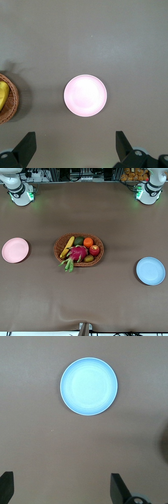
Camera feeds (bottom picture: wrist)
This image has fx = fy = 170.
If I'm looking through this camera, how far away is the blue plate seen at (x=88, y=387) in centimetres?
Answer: About 58.9 centimeters
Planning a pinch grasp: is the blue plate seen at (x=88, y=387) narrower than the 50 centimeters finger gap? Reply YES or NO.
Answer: YES
